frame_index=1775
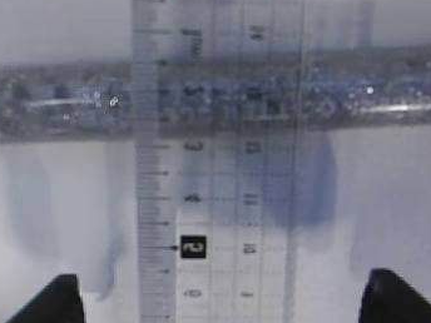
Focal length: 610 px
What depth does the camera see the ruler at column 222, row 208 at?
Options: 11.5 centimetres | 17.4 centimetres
11.5 centimetres

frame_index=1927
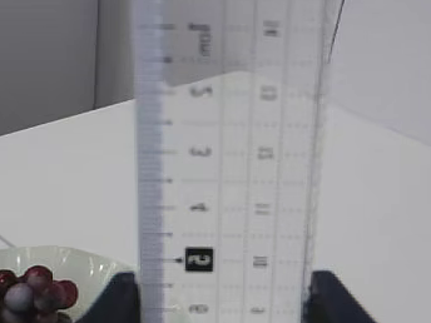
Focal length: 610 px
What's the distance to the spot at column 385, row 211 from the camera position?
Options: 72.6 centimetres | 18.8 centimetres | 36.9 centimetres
72.6 centimetres

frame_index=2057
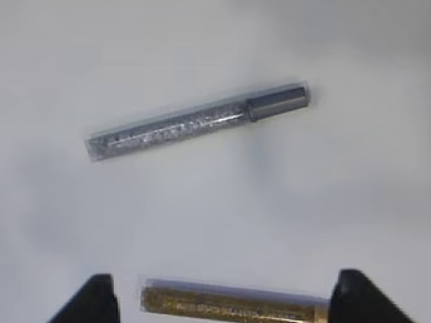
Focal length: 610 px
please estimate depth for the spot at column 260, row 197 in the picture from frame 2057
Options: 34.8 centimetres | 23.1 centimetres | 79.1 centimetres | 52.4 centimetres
34.8 centimetres

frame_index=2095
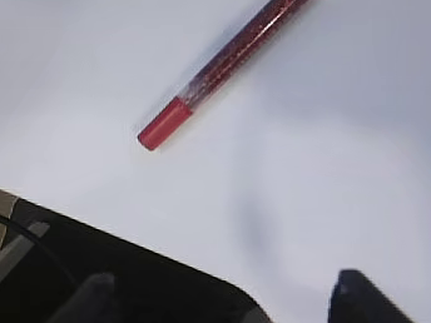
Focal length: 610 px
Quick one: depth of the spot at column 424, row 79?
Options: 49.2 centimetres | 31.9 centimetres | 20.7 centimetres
31.9 centimetres

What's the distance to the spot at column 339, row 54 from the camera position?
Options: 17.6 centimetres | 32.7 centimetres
32.7 centimetres

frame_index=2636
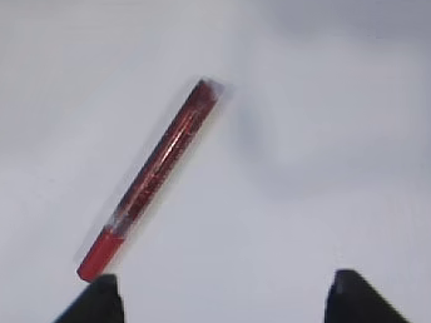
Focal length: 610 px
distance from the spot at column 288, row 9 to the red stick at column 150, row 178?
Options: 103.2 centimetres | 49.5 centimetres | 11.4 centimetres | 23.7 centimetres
11.4 centimetres

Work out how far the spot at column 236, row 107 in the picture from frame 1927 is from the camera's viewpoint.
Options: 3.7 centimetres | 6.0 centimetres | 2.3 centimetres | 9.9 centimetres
9.9 centimetres

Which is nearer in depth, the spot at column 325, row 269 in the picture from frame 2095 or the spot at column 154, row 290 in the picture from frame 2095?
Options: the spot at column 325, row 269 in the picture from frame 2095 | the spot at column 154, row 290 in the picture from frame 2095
the spot at column 325, row 269 in the picture from frame 2095

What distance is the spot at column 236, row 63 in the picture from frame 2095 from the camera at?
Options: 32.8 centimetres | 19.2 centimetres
32.8 centimetres

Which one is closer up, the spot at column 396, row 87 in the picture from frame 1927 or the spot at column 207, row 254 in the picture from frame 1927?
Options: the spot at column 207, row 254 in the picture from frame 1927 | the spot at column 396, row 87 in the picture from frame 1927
the spot at column 207, row 254 in the picture from frame 1927

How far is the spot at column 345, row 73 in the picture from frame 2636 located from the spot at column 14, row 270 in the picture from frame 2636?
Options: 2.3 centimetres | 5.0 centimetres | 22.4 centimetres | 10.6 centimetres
22.4 centimetres

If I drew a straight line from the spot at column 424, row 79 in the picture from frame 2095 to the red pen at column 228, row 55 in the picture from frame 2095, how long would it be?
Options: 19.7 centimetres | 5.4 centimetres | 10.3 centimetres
10.3 centimetres

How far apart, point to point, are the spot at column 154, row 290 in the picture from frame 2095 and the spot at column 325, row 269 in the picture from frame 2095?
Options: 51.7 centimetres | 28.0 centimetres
51.7 centimetres

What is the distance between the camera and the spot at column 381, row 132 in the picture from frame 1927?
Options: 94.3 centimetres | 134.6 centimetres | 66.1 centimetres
94.3 centimetres

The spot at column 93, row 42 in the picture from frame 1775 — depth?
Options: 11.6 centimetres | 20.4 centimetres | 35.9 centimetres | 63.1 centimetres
11.6 centimetres

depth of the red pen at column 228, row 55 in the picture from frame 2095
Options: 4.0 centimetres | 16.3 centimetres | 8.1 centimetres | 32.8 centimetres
32.8 centimetres

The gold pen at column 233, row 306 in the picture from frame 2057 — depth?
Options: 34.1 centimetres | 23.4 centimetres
34.1 centimetres

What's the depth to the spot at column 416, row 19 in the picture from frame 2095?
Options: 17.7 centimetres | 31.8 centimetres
31.8 centimetres

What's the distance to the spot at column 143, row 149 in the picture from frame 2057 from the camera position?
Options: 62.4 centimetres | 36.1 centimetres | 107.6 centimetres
36.1 centimetres

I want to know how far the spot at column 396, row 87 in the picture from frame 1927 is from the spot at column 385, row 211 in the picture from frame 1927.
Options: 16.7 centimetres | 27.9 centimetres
27.9 centimetres

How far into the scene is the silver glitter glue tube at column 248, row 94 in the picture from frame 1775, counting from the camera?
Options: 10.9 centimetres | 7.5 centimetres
10.9 centimetres

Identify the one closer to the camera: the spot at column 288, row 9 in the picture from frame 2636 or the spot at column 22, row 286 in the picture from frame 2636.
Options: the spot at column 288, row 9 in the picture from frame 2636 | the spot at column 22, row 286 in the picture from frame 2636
the spot at column 288, row 9 in the picture from frame 2636

